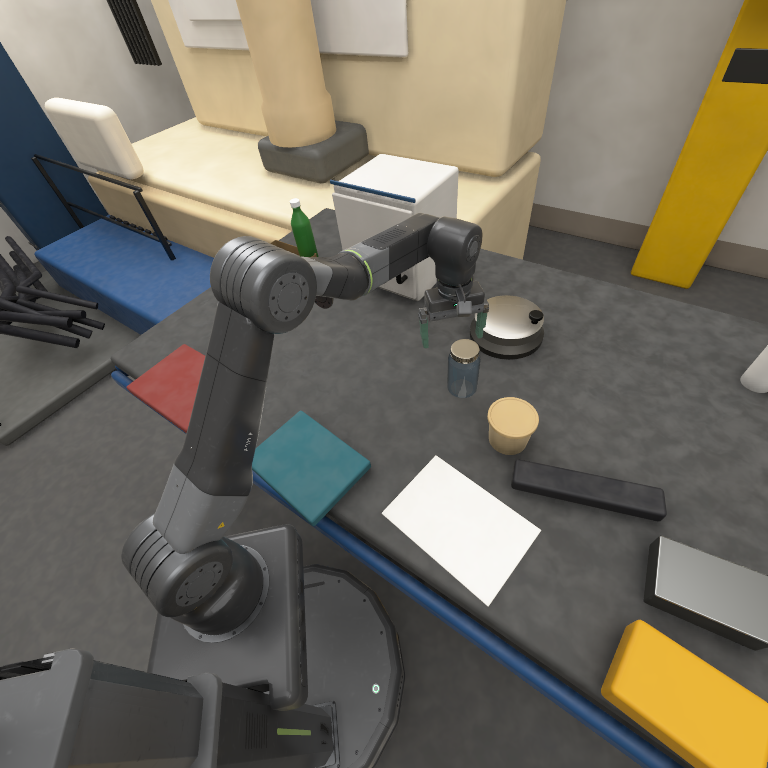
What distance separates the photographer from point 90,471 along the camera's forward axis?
6.349ft

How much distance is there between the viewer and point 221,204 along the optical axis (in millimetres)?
2200

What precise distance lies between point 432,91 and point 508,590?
2.071m

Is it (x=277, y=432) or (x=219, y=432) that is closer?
(x=219, y=432)

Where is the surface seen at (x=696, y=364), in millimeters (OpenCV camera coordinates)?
(781, -49, 1023)

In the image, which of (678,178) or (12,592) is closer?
(12,592)

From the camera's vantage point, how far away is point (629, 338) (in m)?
1.102

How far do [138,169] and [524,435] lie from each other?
8.954 ft

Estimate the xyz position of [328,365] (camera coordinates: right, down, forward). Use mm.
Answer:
(-155, -52, 1145)

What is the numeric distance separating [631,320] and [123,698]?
1.294 meters

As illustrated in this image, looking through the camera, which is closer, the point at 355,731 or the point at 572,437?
the point at 572,437

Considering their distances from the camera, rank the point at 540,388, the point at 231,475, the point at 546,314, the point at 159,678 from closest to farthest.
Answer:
the point at 159,678
the point at 231,475
the point at 540,388
the point at 546,314

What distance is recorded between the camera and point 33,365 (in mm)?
2357

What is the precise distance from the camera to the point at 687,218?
212.3cm

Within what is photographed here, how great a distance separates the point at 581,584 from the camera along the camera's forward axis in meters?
0.729

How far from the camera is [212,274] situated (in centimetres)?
49.8

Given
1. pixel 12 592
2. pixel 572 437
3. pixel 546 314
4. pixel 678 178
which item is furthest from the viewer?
pixel 678 178

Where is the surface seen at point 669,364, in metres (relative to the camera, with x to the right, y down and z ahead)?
(0.719, -0.049, 1.032)

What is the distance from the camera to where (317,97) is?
1992mm

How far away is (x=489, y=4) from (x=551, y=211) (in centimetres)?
147.7

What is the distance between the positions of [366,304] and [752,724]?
1.174 meters

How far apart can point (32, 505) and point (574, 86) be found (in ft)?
11.372

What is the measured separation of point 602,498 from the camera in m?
0.790
